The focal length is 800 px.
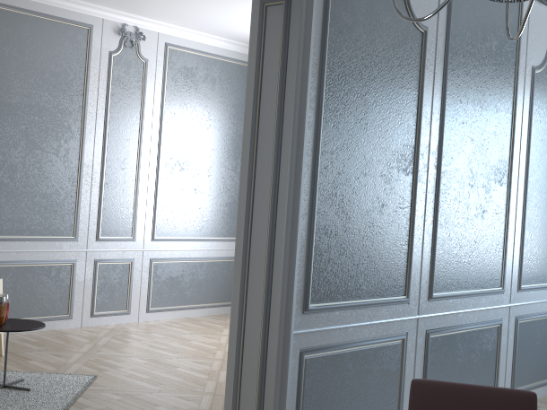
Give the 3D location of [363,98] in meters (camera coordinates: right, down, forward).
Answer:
(0.43, -0.51, 3.74)

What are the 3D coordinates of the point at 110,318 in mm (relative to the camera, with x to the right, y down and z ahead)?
(-1435, 999, 7181)

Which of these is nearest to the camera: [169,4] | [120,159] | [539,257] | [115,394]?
[115,394]

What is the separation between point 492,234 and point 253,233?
1803 mm

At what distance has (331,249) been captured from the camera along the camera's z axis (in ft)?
11.9

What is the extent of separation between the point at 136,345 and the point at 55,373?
3.70 feet

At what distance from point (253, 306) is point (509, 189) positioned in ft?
6.75

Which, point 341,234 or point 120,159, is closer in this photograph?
point 341,234

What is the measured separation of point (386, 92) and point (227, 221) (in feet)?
14.5

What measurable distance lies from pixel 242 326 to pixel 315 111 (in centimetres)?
101

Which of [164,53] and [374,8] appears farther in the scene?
[164,53]

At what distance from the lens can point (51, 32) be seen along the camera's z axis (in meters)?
6.60

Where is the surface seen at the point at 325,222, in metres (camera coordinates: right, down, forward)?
(0.23, 0.08, 3.60)

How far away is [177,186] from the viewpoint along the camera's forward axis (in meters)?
7.62

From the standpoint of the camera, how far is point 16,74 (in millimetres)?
6411

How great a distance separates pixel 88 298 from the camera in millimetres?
7007

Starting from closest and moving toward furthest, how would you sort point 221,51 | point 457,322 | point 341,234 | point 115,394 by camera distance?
1. point 341,234
2. point 457,322
3. point 115,394
4. point 221,51

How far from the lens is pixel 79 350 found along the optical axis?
604cm

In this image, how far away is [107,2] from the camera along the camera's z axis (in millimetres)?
6664

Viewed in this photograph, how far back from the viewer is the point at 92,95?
22.7ft

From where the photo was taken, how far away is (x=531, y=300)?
5123 millimetres

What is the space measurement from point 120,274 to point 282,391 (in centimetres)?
401

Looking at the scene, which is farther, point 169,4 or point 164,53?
point 164,53
